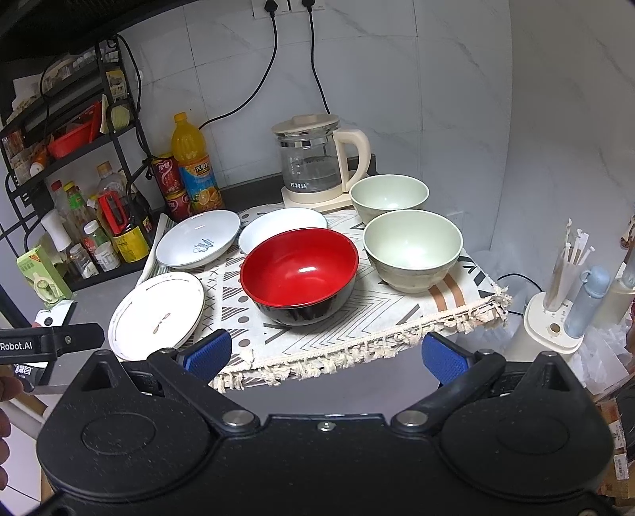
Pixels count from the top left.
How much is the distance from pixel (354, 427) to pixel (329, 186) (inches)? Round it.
24

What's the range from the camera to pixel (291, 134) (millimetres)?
564

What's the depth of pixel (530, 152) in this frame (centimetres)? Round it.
79

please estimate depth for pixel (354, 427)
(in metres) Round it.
0.05

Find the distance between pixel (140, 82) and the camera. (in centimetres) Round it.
49

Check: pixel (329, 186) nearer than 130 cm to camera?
yes

